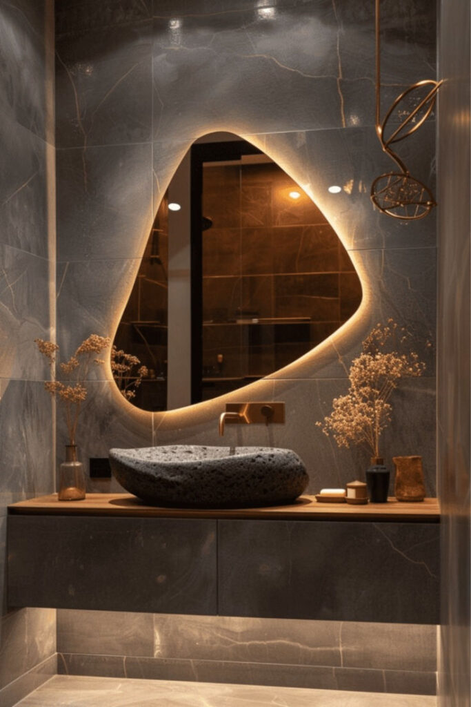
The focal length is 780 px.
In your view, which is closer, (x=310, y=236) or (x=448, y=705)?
(x=448, y=705)

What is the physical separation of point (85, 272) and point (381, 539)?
1.46m

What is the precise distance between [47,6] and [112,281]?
3.52 ft

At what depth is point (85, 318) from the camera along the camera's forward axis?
2924mm

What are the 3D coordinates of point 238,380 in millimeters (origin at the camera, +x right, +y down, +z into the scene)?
(10, 98, 2791)

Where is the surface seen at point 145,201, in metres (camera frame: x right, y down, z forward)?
(-0.33, -0.57, 2.89)

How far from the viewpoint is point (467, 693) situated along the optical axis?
86cm

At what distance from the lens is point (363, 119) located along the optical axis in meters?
2.74

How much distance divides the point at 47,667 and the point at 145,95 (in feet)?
7.02

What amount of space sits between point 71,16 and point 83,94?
12.3 inches

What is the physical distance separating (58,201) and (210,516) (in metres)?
1.36

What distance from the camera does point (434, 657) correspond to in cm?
263

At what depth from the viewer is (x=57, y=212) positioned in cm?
296

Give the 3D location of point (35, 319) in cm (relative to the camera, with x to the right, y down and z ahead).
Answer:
(-72, -12, 280)

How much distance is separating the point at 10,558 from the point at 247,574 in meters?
0.78

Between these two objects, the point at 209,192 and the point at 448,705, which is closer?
the point at 448,705

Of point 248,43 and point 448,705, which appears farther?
point 248,43

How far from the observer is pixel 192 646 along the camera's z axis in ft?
9.21

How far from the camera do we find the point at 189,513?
239 centimetres

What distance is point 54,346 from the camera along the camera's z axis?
8.95ft

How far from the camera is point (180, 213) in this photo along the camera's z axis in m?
2.87
